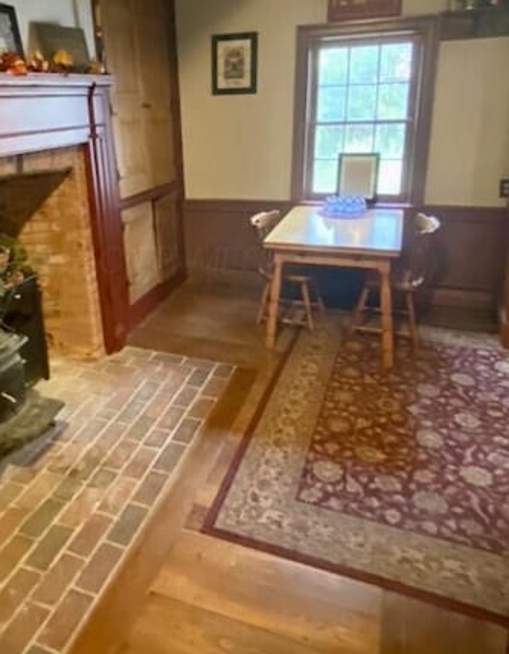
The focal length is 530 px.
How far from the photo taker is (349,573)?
204cm

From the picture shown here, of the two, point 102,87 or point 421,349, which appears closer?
point 102,87

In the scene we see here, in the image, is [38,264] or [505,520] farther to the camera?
[38,264]

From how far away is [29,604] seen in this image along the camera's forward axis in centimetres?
182

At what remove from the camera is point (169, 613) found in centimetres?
184

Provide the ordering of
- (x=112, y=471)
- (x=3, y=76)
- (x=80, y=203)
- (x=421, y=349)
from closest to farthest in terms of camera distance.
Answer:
1. (x=3, y=76)
2. (x=112, y=471)
3. (x=80, y=203)
4. (x=421, y=349)

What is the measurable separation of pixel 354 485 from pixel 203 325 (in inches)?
67.6

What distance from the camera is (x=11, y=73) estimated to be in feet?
6.50

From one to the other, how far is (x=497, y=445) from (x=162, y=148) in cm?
290

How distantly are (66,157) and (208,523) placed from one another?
1.94 metres

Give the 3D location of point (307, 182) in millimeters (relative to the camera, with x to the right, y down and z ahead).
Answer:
(386, -1171, 4214)

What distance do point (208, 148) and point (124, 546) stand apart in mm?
3178

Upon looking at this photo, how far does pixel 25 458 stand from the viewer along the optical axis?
2.44 m

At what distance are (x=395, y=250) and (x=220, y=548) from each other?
1807mm

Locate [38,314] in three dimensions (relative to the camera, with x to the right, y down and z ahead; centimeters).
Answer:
(-119, -7, 277)

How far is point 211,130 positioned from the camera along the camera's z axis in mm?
4177

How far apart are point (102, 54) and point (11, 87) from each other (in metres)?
1.10

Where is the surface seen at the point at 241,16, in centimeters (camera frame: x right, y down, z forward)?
(-11, -237, 380)

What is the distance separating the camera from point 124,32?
3216 mm

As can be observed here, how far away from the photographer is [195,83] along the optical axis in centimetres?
405

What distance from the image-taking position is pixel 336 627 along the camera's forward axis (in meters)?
1.85

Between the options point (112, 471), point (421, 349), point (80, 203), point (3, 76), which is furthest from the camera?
point (421, 349)
